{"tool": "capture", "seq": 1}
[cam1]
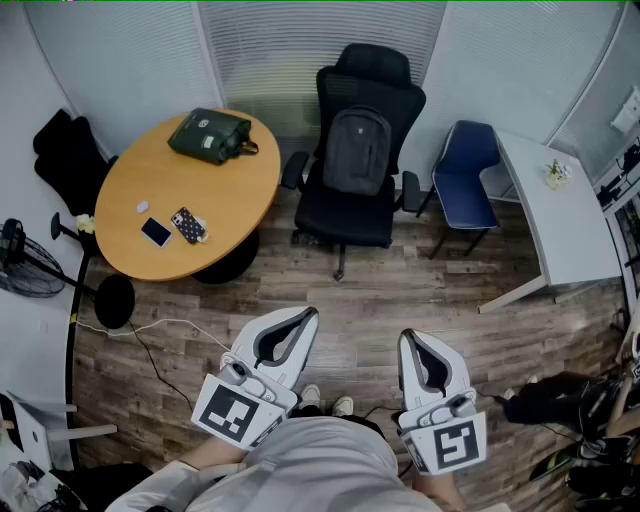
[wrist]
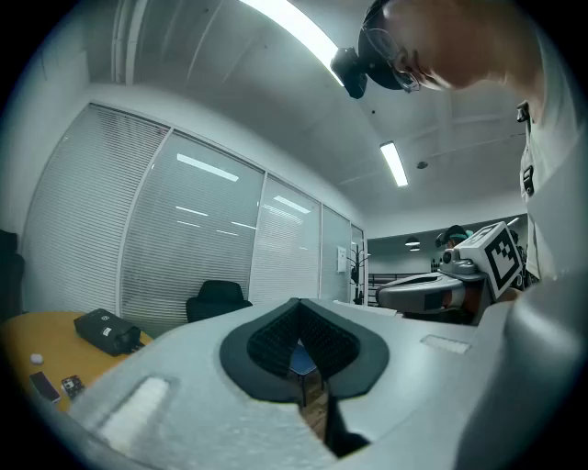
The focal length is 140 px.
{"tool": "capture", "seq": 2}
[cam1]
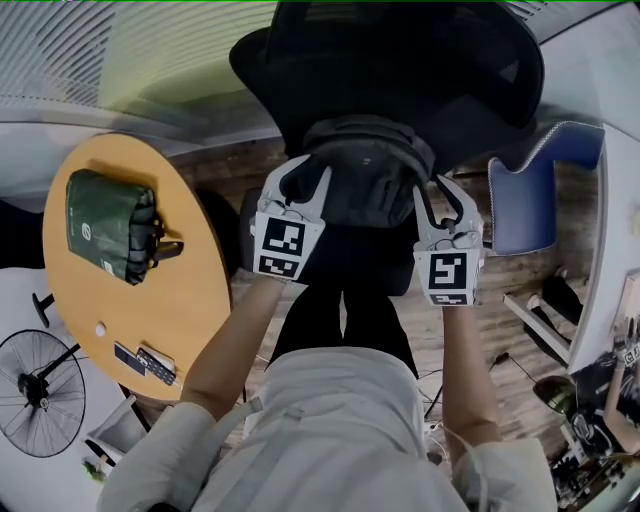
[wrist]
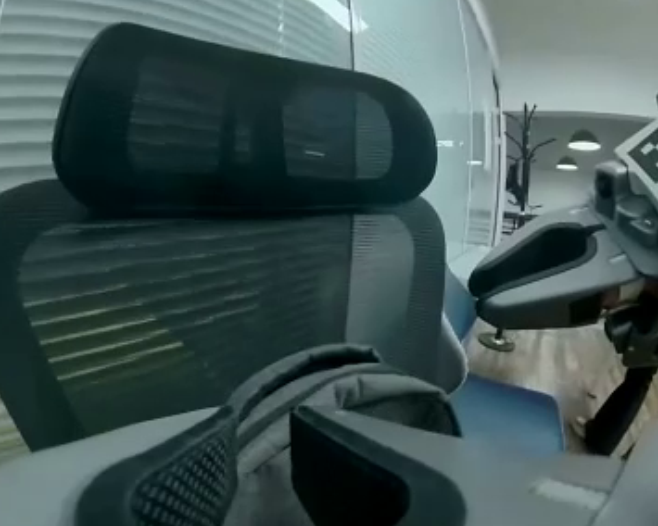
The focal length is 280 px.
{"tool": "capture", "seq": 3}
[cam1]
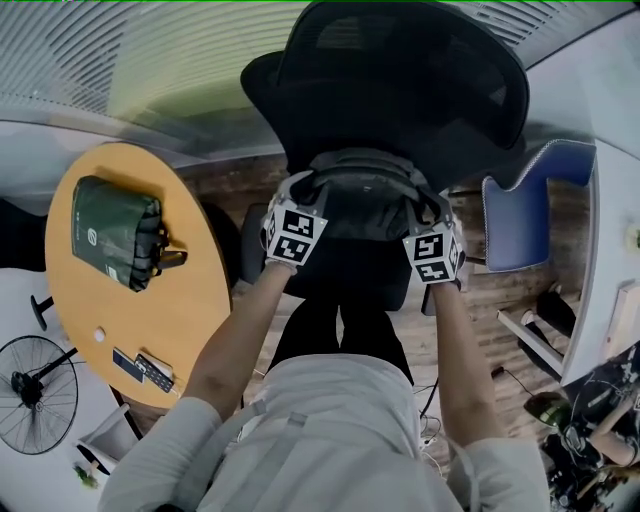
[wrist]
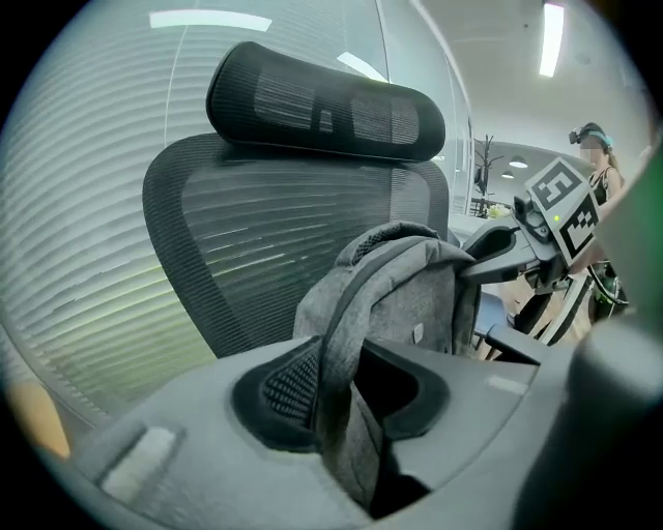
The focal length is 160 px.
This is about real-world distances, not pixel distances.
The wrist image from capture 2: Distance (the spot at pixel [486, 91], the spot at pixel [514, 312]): 210 cm
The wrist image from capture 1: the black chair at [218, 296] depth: 88 cm
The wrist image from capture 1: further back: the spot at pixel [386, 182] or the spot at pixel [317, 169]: the spot at pixel [386, 182]
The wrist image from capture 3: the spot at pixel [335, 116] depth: 15 cm
